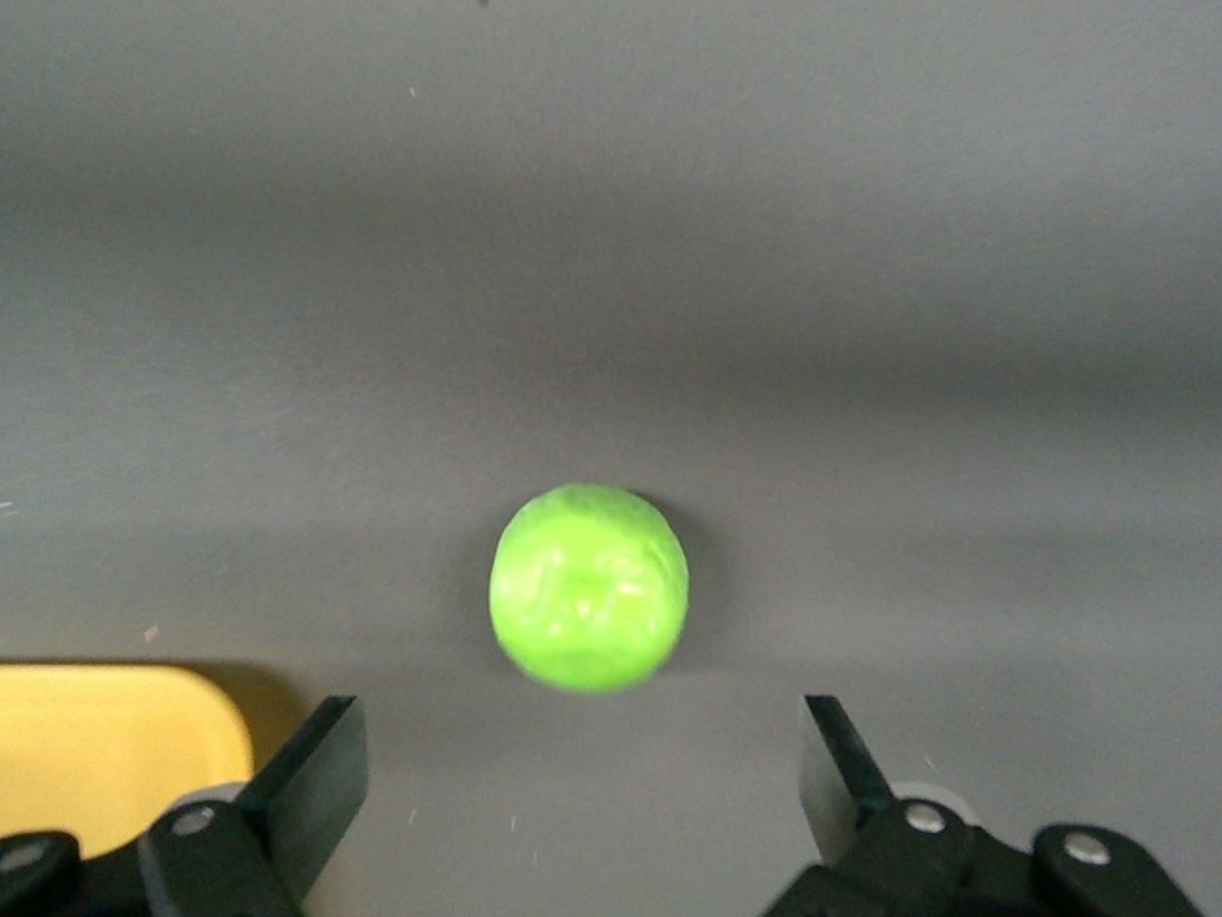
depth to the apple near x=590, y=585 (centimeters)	23.6
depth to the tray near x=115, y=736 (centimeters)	30.6
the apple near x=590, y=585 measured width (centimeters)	6.8
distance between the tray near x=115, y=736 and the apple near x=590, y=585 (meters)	0.226
